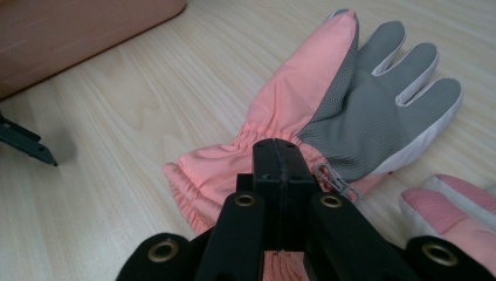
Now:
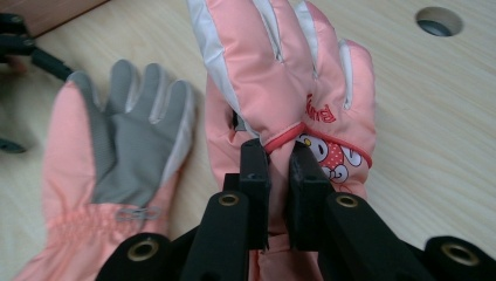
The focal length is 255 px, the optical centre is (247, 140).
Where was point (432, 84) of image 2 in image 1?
out of view
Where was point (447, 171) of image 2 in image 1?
out of view
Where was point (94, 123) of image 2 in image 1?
moved
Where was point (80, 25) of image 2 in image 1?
[81, 73]
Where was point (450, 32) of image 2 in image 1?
out of view
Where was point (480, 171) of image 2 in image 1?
out of view
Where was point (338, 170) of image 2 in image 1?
out of view
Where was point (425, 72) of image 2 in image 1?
out of view
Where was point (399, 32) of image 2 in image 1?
out of view
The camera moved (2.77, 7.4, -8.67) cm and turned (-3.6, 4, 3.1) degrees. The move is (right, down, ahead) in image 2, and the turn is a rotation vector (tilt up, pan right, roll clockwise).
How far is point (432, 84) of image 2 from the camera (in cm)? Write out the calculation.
Match in image 1: out of view, so can't triangulate
Estimated depth: about 24.5 cm
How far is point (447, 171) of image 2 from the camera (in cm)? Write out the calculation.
Match in image 1: out of view, so can't triangulate
Estimated depth: about 20.7 cm
